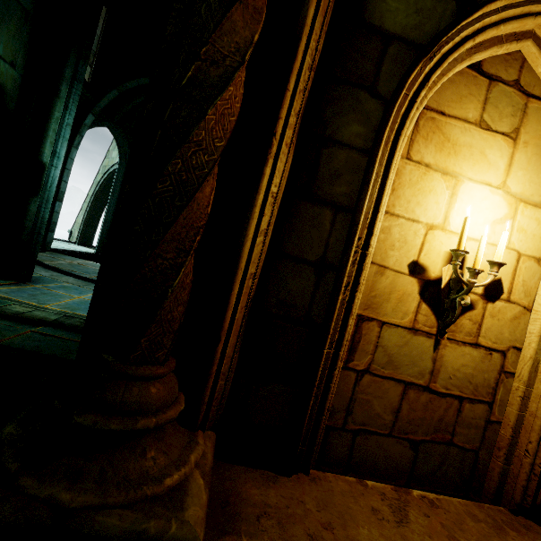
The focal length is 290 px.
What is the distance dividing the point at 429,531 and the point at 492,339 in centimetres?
155

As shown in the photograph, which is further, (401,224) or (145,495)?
(401,224)

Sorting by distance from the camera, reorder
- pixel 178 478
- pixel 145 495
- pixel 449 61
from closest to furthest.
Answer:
pixel 145 495 < pixel 178 478 < pixel 449 61

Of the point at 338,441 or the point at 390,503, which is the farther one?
the point at 338,441

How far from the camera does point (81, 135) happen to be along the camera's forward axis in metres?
10.6

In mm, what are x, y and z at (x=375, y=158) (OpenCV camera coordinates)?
(744, -797, 2038)

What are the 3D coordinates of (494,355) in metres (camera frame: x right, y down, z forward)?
(1.95, 0.74, 2.53)

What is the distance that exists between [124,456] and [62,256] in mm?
11584

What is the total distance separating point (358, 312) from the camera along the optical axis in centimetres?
237

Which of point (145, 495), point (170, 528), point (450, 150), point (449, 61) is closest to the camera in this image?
point (170, 528)

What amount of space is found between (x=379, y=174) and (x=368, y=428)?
2.05 meters

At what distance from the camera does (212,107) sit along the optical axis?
61.0 inches

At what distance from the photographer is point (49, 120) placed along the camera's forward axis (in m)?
5.47

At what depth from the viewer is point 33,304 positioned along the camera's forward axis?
4.59 metres

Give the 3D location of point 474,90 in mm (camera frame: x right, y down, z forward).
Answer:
(1689, -1491, 2398)

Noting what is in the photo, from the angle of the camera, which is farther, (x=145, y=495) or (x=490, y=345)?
(x=490, y=345)

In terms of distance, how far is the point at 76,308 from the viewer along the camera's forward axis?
496cm

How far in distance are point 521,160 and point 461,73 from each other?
2.93ft

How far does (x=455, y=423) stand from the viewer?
2513 millimetres

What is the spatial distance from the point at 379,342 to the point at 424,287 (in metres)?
0.60

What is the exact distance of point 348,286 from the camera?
2102 millimetres

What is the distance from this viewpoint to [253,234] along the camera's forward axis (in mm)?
1937

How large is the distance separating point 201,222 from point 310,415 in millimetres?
1574
